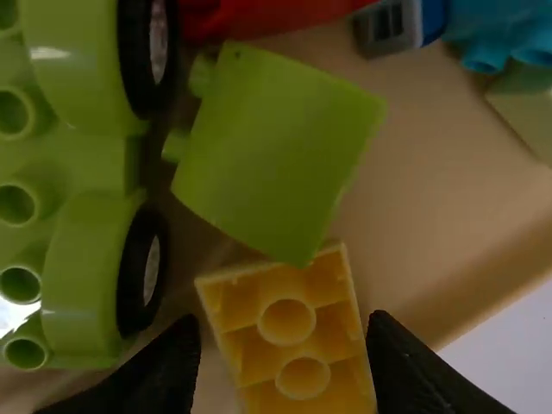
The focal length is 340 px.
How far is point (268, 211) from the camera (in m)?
0.06
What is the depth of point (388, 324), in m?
0.08
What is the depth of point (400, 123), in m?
0.09
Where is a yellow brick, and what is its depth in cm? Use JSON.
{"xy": [287, 321], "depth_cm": 8.0}
